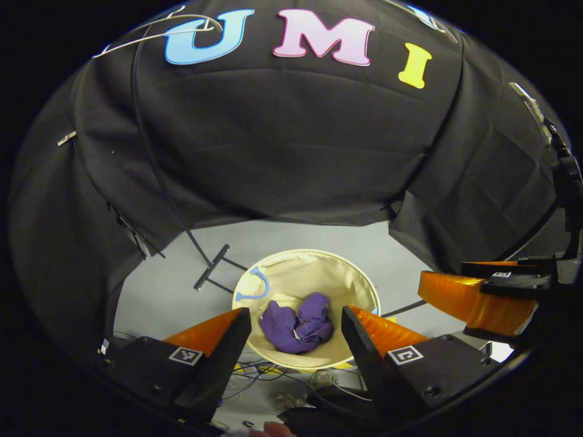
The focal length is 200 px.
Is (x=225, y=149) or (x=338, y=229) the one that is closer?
(x=225, y=149)

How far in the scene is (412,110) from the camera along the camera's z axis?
512mm

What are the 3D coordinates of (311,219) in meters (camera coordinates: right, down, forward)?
(0.109, 0.006, 1.032)

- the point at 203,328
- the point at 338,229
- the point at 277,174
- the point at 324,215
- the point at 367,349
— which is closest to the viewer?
the point at 367,349

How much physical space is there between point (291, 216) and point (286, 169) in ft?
1.072

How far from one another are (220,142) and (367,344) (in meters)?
0.777

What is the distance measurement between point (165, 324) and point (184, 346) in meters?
0.992

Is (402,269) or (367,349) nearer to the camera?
(367,349)

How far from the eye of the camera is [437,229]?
0.893 meters

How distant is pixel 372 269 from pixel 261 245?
724 mm

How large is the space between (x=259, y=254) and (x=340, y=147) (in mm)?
755

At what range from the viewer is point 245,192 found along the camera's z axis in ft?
2.842

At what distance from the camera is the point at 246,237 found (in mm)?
1125

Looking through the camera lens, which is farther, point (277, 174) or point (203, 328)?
point (277, 174)

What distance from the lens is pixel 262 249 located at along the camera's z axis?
108.8cm

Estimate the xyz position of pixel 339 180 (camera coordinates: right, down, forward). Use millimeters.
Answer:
(208, -189, 815)

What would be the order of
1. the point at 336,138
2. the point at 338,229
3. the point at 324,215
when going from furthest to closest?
the point at 338,229 → the point at 324,215 → the point at 336,138

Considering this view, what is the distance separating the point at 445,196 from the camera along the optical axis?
29.94 inches

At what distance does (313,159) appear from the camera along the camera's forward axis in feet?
2.380

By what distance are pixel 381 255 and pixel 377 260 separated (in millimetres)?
52

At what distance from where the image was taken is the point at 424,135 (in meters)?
0.612

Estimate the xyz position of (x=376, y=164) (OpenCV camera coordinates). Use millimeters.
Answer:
(366, -266, 748)

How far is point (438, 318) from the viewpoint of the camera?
0.872 m
